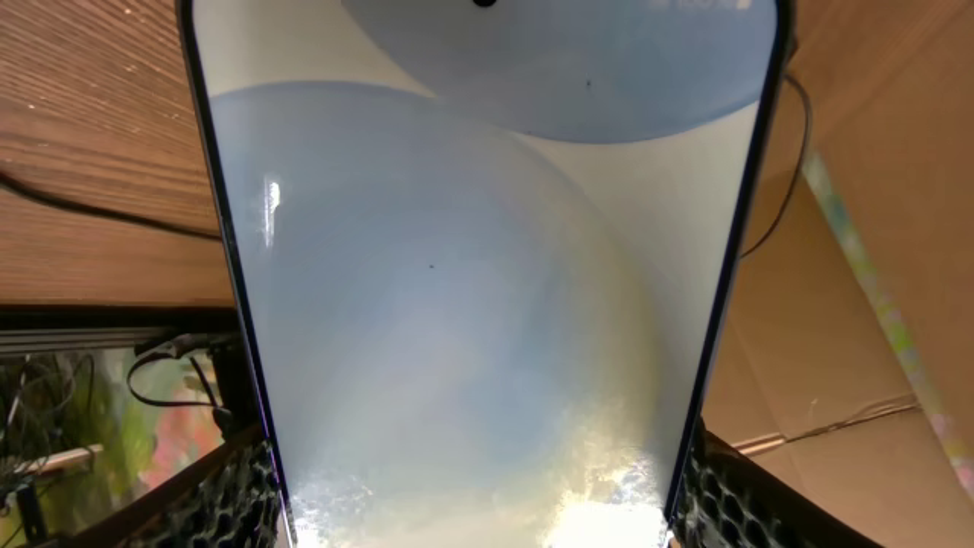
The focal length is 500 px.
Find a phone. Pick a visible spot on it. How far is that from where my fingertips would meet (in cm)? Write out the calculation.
Where the fingertips would meet: pixel (483, 450), depth ≈ 9.5 cm
Phone: pixel (484, 154), depth ≈ 6.7 cm
Forward = object depth − fingertip depth = 6.7 − 9.5 = -2.8 cm
Right of the fingertips ≈ 0.0 cm
Down from the fingertips ≈ -5.0 cm
Total distance = √(forward² + right² + down²) = √((-2.8)² + 0.0² + (-5.0)²) = 5.7 cm
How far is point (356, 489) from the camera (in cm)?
9.0
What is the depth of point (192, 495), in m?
0.065
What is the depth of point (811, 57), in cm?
41.9
